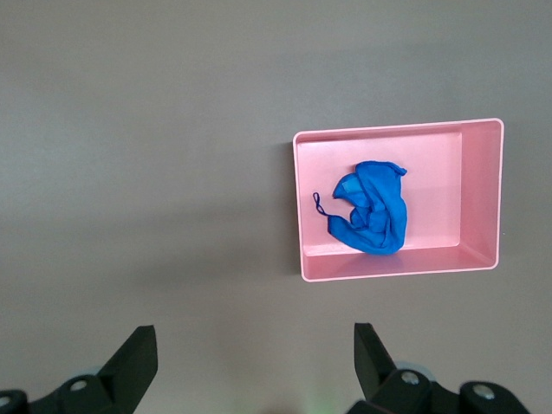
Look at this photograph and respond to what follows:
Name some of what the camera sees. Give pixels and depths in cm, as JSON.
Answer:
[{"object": "pink bin", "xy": [470, 199], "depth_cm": 59.3}, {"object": "crumpled blue fabric wad", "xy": [373, 209], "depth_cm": 60.2}]

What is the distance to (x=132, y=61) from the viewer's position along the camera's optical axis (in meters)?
0.59

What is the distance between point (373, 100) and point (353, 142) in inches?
3.15

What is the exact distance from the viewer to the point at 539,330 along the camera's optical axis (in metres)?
0.67

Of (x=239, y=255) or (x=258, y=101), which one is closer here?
(x=258, y=101)

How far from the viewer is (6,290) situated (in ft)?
2.20

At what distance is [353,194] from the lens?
60.6 centimetres

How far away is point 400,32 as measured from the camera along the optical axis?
1.894 ft

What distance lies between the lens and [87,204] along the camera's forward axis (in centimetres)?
63.8

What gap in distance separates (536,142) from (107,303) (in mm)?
876

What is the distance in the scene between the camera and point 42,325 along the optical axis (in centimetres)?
68.3

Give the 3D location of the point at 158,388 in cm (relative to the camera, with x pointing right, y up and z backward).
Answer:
(-24.9, -38.4, -70.3)

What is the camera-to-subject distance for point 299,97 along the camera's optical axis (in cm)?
59.9

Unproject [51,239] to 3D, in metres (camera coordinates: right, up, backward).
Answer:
(-0.438, -0.064, -0.652)

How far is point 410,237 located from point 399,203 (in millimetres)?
92

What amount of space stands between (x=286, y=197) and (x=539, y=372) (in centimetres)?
63.7
